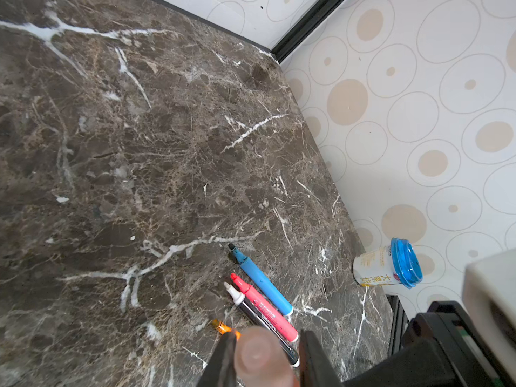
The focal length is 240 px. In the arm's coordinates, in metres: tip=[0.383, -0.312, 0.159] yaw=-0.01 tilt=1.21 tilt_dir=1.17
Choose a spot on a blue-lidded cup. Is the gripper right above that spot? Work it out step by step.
Blue-lidded cup: at (377, 267)
Spot straight below the gripper: (267, 343)
Offset right in the image ≈ 0.406 m
Offset up in the image ≈ 0.160 m
Image right, in the arm's axes = (cos(yaw), sin(yaw)) = (cos(-0.01), sin(-0.01)) = (1.000, -0.010)
Image up, in the arm's axes = (-sin(yaw), cos(yaw)) = (0.010, 1.000)
Move = offset right × image right + offset up × image up = 0.406 × (1.000, -0.010) + 0.160 × (0.010, 1.000) = (0.408, 0.156) m
Target = tip + move = (0.383, -0.312) + (0.408, 0.156) = (0.791, -0.156) m
Distance to move = √(0.408² + 0.156²) = 0.437 m
Lined up (within 0.02 m)? 0.437 ≥ 0.02, so no
